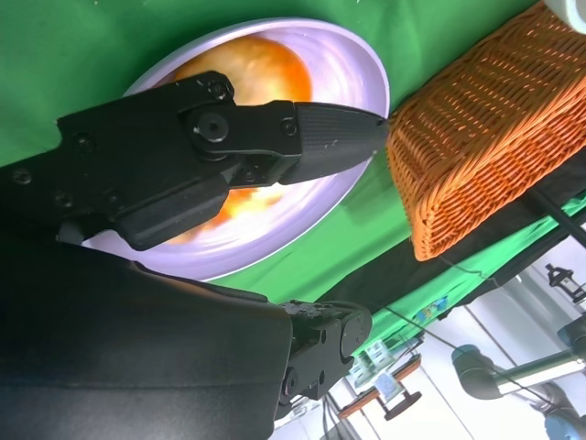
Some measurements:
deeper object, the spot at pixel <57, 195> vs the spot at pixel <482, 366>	The spot at pixel <482, 366>
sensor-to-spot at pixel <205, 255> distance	10.3 in
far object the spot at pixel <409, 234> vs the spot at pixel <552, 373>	The spot at pixel <552, 373>
